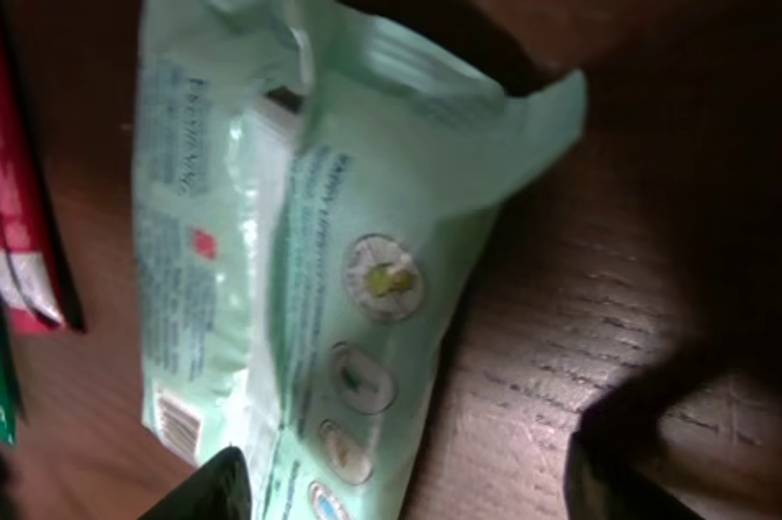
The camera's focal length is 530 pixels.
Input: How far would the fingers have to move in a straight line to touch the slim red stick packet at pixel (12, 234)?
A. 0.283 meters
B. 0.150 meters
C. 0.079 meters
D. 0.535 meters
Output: B
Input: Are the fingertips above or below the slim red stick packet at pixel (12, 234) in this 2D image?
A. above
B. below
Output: B
